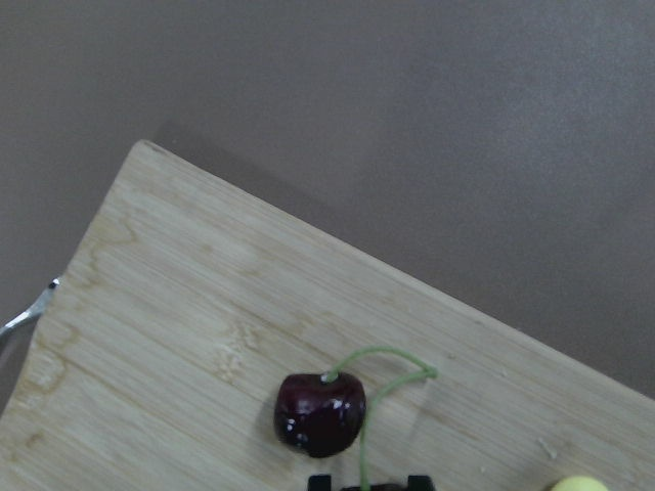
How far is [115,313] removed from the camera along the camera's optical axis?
174 mm

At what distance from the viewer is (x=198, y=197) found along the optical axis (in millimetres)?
177

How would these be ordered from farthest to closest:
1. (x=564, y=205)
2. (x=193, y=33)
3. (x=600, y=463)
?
(x=193, y=33), (x=564, y=205), (x=600, y=463)

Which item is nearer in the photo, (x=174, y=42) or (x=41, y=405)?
(x=41, y=405)

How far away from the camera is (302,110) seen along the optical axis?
192 millimetres

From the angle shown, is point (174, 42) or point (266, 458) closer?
point (266, 458)

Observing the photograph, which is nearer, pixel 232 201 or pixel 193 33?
pixel 232 201

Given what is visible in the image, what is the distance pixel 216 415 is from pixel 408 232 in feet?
0.319

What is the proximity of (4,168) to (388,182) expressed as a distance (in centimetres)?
16.3

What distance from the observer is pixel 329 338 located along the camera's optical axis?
16.7 centimetres

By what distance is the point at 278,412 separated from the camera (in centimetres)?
15.8

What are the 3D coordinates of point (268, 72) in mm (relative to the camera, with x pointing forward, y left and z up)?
(195, 25, 71)

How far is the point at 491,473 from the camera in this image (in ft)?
0.519

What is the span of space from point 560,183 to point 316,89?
0.335ft

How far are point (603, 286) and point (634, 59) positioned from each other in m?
0.090

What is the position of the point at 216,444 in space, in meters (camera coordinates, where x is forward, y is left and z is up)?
(0.166, 0.039, -0.070)

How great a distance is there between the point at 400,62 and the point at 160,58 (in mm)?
101

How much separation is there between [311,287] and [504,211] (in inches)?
3.12

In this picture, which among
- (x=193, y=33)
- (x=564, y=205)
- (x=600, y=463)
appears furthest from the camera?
(x=193, y=33)

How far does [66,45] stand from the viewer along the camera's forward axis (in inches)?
8.08

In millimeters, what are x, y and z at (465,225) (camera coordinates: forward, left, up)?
(182, -52, 7)

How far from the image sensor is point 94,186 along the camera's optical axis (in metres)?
0.197

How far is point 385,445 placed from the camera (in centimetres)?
16.2
